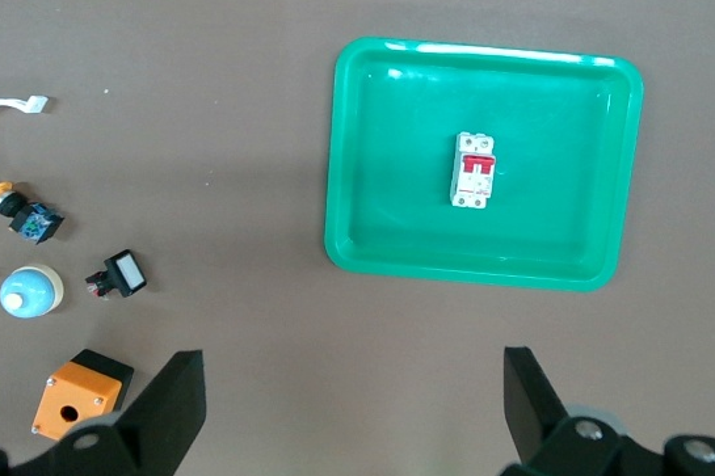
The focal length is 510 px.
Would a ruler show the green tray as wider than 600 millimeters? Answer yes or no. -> no
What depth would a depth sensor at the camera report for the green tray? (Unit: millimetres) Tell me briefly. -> 572 millimeters.
